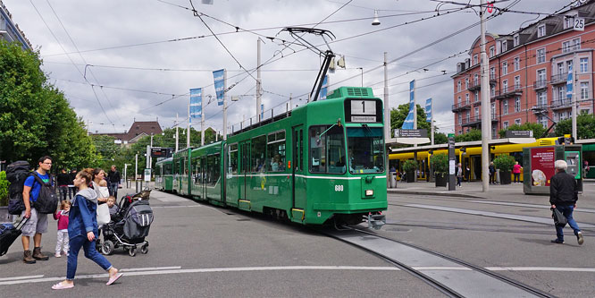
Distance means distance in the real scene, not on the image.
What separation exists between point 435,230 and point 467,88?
62289mm

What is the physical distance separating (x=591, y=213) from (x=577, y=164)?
6.60 meters

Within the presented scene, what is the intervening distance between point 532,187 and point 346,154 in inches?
567

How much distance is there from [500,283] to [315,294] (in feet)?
7.99

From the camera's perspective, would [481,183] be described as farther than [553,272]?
Yes

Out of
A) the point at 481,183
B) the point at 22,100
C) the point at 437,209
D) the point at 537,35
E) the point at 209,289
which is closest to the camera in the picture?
the point at 209,289

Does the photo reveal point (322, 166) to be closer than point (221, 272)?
No

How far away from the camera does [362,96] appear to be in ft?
34.6

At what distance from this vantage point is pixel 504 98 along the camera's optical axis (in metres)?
62.0

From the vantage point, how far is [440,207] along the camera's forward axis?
17031mm

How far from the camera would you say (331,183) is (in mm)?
10000

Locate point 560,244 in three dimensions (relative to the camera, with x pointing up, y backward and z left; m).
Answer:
(-1.82, -9.02, -5.02)

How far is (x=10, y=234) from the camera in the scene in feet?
24.3

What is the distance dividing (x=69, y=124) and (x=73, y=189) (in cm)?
412

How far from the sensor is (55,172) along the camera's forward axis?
3412 cm

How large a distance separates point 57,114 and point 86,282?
19995mm

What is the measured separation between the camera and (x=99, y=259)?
604 centimetres

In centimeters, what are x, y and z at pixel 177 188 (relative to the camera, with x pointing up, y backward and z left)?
(-246, -2962, 753)

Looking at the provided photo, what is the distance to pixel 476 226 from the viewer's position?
11.5 meters

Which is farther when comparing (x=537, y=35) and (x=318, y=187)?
(x=537, y=35)

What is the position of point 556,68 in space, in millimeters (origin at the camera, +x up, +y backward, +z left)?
(9080, -53375, -29207)

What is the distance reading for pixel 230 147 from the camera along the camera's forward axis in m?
16.6

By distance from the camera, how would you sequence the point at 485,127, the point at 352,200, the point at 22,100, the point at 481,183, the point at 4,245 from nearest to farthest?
the point at 4,245
the point at 352,200
the point at 22,100
the point at 485,127
the point at 481,183
